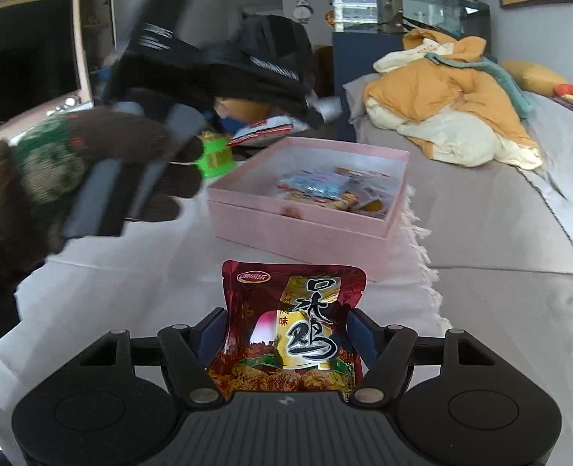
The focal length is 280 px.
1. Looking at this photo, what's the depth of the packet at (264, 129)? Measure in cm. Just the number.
24.8
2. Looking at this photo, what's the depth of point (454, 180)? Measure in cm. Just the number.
57.5
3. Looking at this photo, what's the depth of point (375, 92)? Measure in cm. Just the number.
92.8
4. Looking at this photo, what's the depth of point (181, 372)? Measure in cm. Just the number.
6.2
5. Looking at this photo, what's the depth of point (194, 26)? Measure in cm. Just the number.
316.3
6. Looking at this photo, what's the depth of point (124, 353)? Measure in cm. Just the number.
6.6
